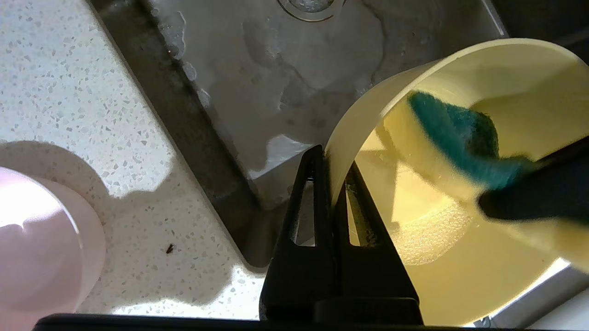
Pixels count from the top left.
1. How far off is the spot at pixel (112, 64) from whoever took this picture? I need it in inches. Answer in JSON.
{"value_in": 8.9}
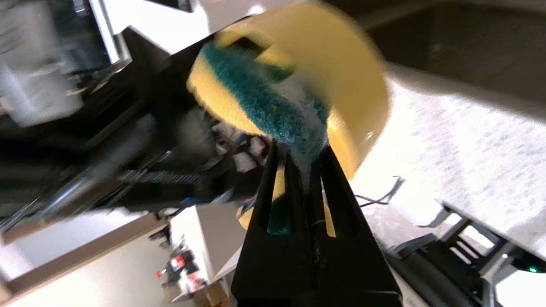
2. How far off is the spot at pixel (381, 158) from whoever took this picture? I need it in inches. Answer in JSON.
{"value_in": 12.4}
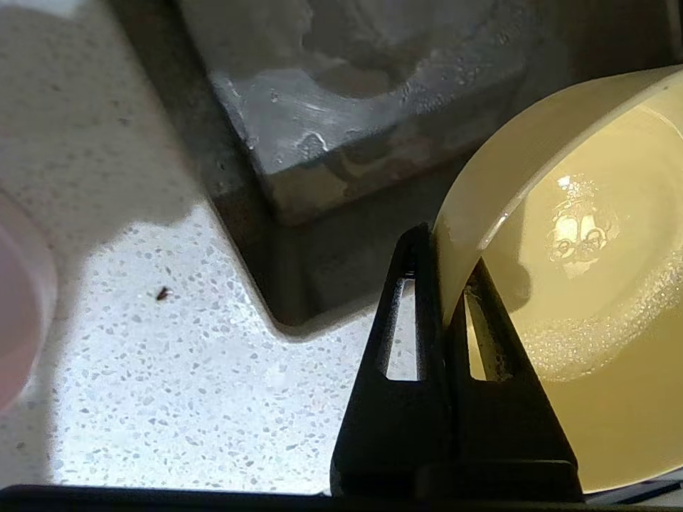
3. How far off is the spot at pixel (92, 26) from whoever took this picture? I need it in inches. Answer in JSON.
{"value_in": 8.3}
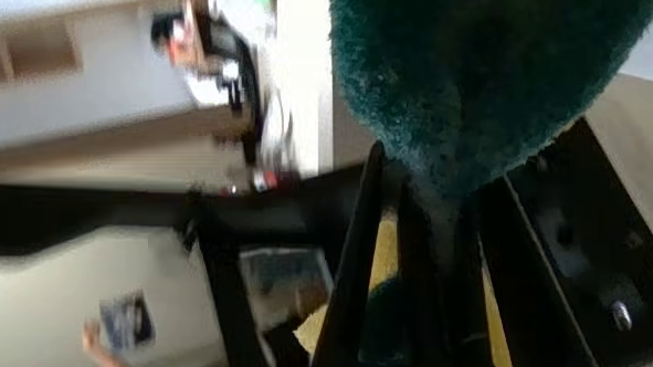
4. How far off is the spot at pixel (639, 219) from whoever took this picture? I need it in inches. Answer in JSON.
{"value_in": 9.0}
